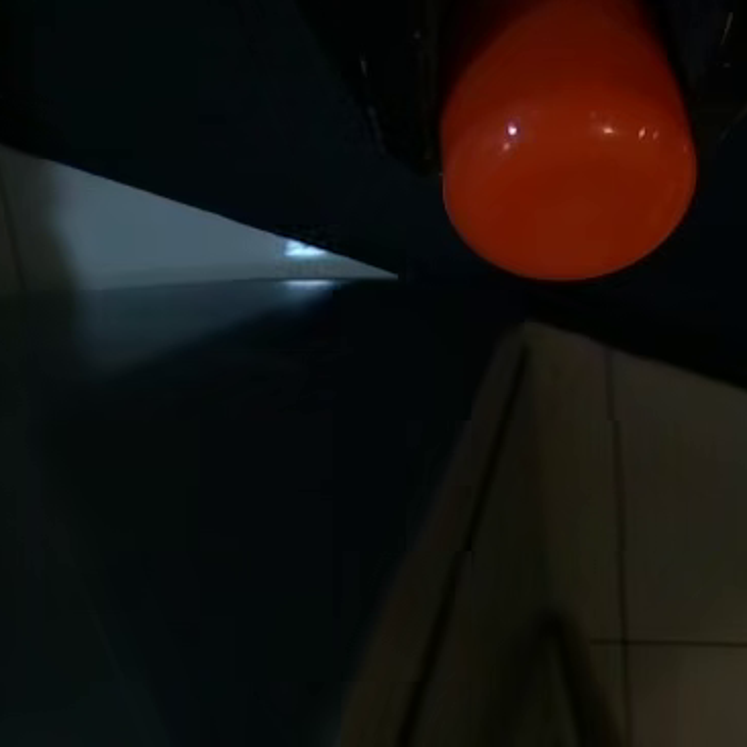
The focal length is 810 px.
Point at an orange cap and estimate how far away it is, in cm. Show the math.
Location: (564, 125)
Opposite edges: (450, 88), (676, 88)
Apparent size = 676 − 450 = 226 px
Real size ≈ 2.1 cm
Distance from the camera = focal length × real size / apparent size = 810 × 2.1 / 226 = 7.5 cm
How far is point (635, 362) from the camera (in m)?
0.774
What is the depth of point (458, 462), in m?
0.382
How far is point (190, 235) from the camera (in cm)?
77.9
